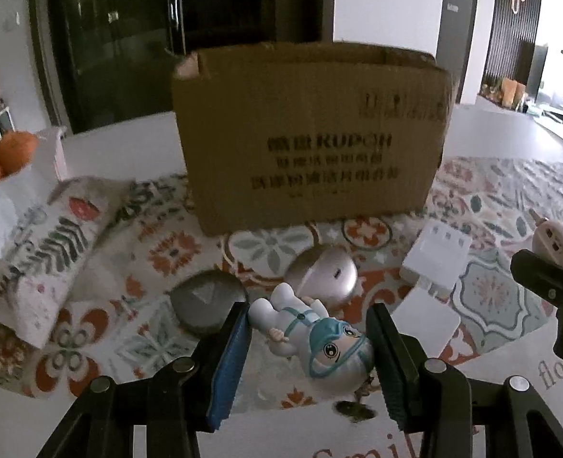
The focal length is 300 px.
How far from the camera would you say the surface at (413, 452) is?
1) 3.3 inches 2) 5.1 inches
2)

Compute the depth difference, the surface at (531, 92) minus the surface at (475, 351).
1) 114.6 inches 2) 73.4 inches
2)

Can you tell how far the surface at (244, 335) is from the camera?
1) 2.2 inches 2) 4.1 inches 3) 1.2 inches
2)

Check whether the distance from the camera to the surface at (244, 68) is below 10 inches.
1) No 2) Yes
2)

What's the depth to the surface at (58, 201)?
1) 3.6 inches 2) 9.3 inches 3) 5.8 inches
2)

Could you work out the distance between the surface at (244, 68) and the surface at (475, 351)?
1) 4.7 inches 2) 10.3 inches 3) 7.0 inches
2)

